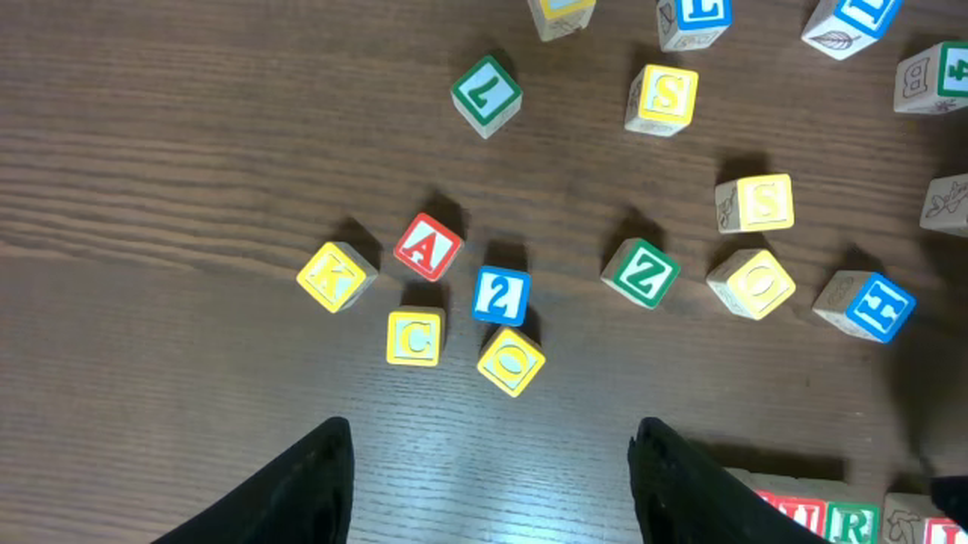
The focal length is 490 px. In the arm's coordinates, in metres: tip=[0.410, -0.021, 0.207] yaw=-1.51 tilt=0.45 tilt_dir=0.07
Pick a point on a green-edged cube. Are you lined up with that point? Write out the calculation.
Green-edged cube: at (852, 519)
Where the gripper would land: (486, 323)
Offset right in the picture ≈ 0.212 m
Offset up in the picture ≈ -0.107 m
Picture right, in the arm's axes = (cos(yaw), sin(yaw)) = (cos(-1.51), sin(-1.51)) = (0.061, -0.998)
Picture up, in the arm's axes = (-sin(yaw), cos(yaw)) = (0.998, 0.061)
Move = offset right × picture right + offset up × picture up = 0.212 × (0.061, -0.998) + (-0.107) × (0.998, 0.061) = (-0.094, -0.218) m
New position = tip + move = (0.410, -0.021) + (-0.094, -0.218) = (0.316, -0.239) m
Distance to move = √((-0.094)² + (-0.218)²) = 0.237 m
Lined up (within 0.02 m)? 0.237 ≥ 0.02, so no
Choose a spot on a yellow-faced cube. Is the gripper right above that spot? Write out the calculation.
Yellow-faced cube: at (511, 360)
Where the gripper would land: (486, 323)
Offset right in the picture ≈ 0.015 m
Offset up in the picture ≈ -0.018 m
Picture right, in the arm's axes = (cos(yaw), sin(yaw)) = (cos(-1.51), sin(-1.51)) = (0.061, -0.998)
Picture up, in the arm's axes = (-sin(yaw), cos(yaw)) = (0.998, 0.061)
Move = offset right × picture right + offset up × picture up = 0.015 × (0.061, -0.998) + (-0.018) × (0.998, 0.061) = (-0.017, -0.016) m
New position = tip + move = (0.410, -0.021) + (-0.017, -0.016) = (0.393, -0.037) m
Distance to move = √((-0.017)² + (-0.016)²) = 0.023 m
Lined up (within 0.02 m)? 0.023 ≥ 0.02, so no
